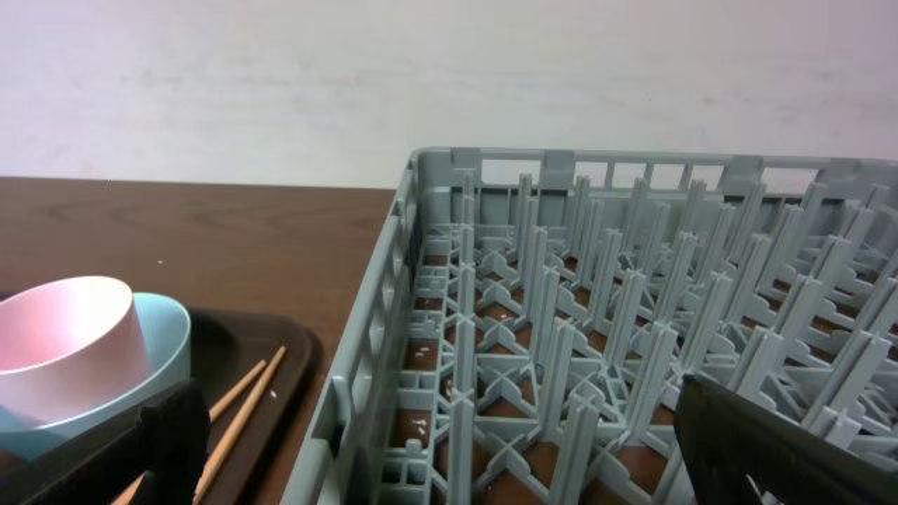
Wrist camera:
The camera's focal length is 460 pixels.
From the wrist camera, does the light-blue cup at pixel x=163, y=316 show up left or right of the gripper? Left.
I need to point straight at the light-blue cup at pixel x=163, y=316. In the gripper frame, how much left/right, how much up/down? 7.8 inches left, 4.1 inches down.
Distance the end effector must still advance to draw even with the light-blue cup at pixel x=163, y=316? Roughly 7.7 inches.
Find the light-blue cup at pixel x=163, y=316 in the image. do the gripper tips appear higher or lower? Lower.
